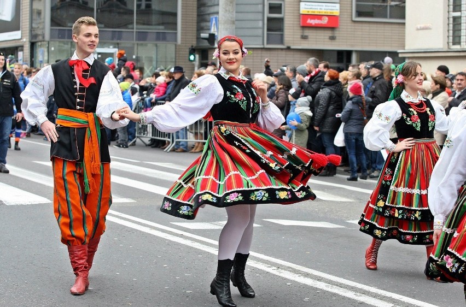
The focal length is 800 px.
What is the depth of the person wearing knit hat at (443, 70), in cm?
1406.2
